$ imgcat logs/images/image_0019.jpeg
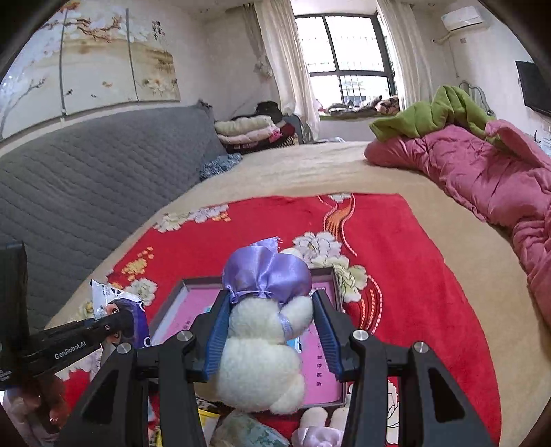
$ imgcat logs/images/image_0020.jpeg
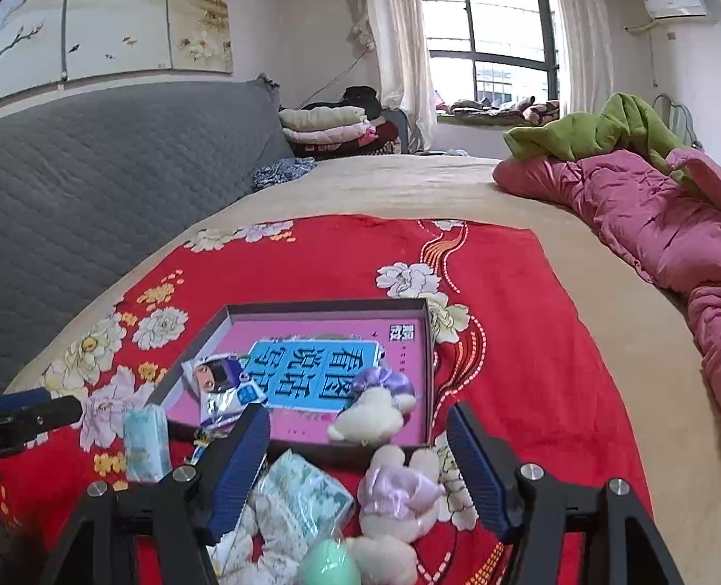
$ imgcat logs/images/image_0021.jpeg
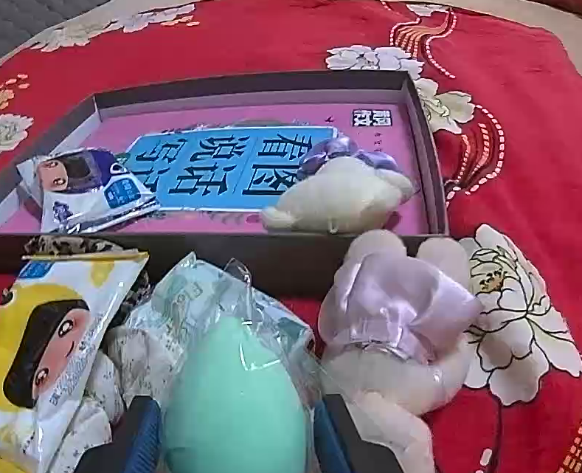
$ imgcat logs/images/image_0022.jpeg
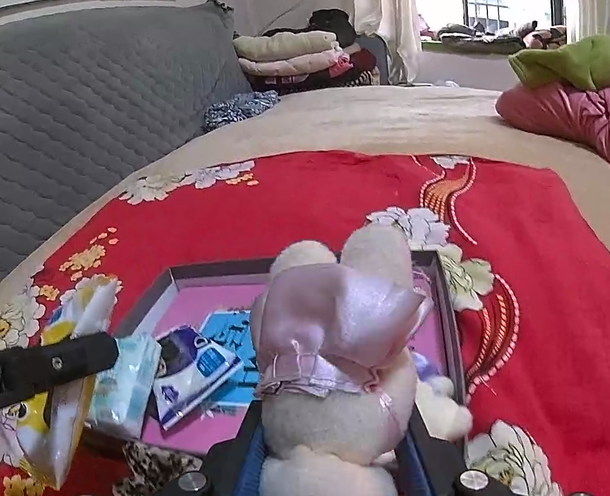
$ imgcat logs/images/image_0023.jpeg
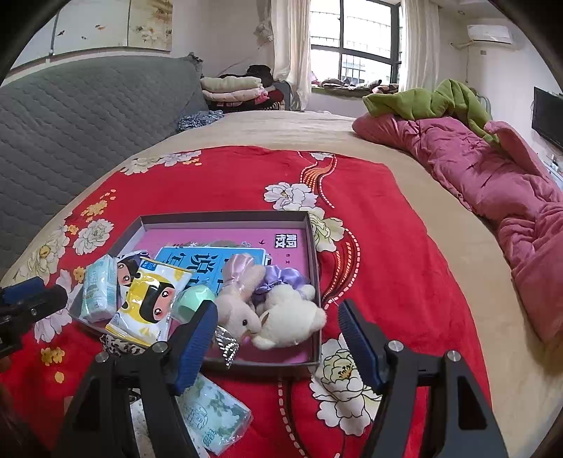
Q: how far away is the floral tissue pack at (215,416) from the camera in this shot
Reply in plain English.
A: Looking through the camera, the floral tissue pack at (215,416) is about 0.123 m away.
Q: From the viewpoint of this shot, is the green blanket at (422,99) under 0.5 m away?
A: Nope.
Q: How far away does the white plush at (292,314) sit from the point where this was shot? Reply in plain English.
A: The estimated depth of the white plush at (292,314) from the camera is 0.167 m.
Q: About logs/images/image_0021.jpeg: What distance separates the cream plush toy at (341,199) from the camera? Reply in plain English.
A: From where the picture was taken, the cream plush toy at (341,199) is about 0.194 m away.
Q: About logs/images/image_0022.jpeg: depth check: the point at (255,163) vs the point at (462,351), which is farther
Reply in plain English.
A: As for the point at (255,163) and the point at (462,351), the farther away is the point at (255,163).
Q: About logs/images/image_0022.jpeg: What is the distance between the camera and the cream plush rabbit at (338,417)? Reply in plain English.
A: Looking through the camera, the cream plush rabbit at (338,417) is about 0.085 m away.
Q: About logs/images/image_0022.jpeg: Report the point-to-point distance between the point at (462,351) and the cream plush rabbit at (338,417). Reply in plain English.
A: The distance of the point at (462,351) from the cream plush rabbit at (338,417) is about 0.218 m.
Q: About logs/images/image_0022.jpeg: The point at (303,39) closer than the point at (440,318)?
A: Nope.
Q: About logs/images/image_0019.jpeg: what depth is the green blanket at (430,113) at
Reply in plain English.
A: The green blanket at (430,113) has a depth from the camera of 0.603 m.
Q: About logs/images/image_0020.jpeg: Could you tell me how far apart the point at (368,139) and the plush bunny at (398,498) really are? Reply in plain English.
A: The straight-line distance between the point at (368,139) and the plush bunny at (398,498) is 1.929 m.
